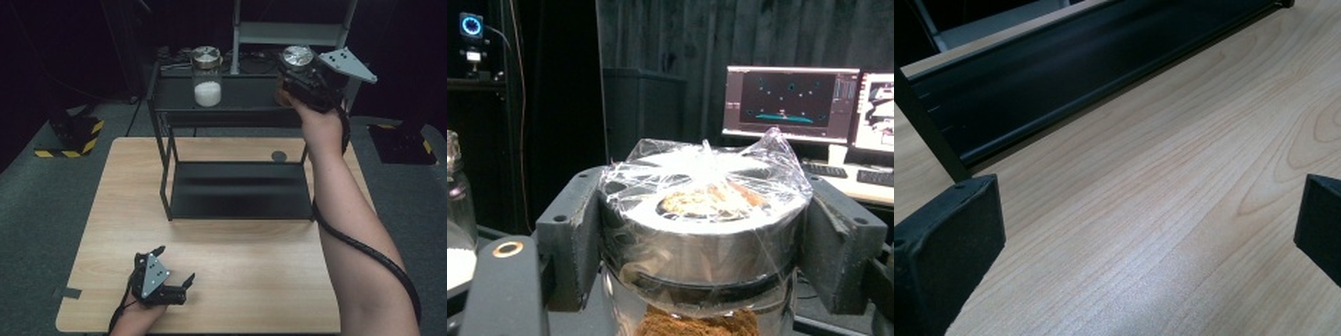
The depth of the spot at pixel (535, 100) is 4.2 feet.
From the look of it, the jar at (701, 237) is 0.2 feet from the camera.
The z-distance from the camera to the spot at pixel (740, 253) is 0.2 feet.
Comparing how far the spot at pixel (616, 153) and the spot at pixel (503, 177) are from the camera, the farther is the spot at pixel (616, 153).
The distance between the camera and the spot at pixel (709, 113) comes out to 6.9 feet.
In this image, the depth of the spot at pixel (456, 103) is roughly 3.7 feet.
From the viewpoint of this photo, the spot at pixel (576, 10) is 3.8 feet away.
